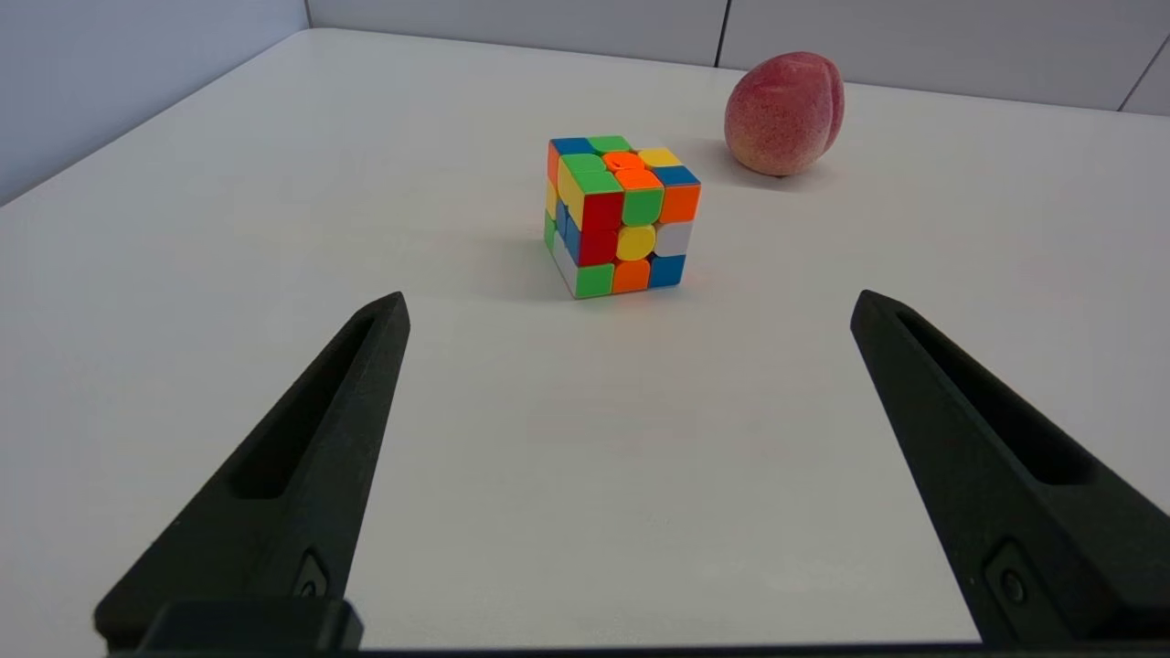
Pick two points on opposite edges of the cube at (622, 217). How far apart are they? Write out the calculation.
Real span ≈ 7.4 cm
Edge pixels: (622, 137), (622, 292)
Span in pixels = 292 − 137 = 155 px
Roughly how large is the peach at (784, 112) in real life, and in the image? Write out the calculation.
Real span ≈ 7.3 cm
Edge pixels: (784, 54), (784, 175)
Span in pixels = 175 − 54 = 121 px
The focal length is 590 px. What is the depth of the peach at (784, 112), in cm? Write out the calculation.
Depth = focal length × real span ÷ span in pixels = 590 × 7.3 ÷ 121 = 35.6 cm
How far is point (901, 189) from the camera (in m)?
0.405
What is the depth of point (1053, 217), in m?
0.390
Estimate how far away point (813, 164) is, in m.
0.425
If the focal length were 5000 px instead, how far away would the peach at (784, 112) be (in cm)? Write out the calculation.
Depth = focal length × real span ÷ span in pixels = 5000 × 7.3 ÷ 121 = 301.7 cm
